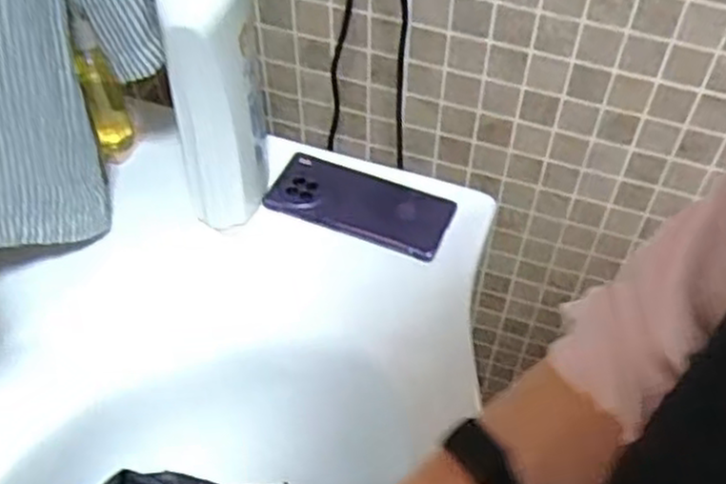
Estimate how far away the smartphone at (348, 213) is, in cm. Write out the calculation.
Edges: (278, 177), (444, 233)
Actual size across the view ≈ 16.1 cm
Size in pixels = sqrt((444 - 278)^2 + (233 - 177)^2) = 175 px
Focal length ≈ 750 px
Depth = focal length * actual size / size in pixels = 750 * 16.1 / 175 = 69.0 cm
